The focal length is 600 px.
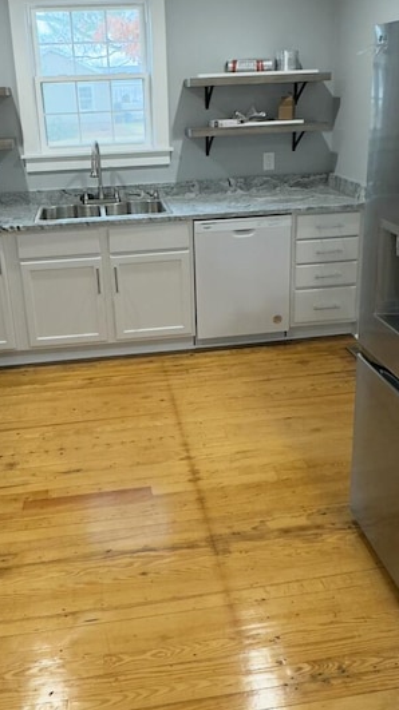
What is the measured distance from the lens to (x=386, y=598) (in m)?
2.09

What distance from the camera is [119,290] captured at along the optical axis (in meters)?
3.53

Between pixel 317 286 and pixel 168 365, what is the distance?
40.8 inches

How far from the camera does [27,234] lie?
3.28 metres

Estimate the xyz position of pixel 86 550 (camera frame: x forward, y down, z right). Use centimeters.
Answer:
(227, 69, -42)

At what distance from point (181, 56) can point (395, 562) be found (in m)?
3.11

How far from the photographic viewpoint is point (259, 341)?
387 cm

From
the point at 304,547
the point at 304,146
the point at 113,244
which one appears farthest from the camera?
the point at 304,146

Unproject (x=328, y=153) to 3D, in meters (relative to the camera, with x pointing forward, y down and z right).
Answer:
(4.04, -1.40, 0.88)

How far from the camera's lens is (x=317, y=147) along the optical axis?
403 centimetres

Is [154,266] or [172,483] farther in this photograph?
[154,266]

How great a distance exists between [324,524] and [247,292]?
1.63 m

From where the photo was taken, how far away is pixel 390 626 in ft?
6.51

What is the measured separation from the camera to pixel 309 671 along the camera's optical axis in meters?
1.84

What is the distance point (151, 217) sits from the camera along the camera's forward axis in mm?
3358

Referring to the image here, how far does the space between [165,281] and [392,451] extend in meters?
1.92

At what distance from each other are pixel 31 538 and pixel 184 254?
1814 mm

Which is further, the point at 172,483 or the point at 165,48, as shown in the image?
the point at 165,48

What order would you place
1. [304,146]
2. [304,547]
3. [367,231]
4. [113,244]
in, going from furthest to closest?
[304,146] → [113,244] → [304,547] → [367,231]

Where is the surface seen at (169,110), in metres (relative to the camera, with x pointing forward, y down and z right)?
(3.76, -1.61, -0.20)

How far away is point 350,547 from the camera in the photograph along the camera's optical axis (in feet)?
7.49

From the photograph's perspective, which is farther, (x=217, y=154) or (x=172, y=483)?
(x=217, y=154)

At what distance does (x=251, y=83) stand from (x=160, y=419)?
2.23 m
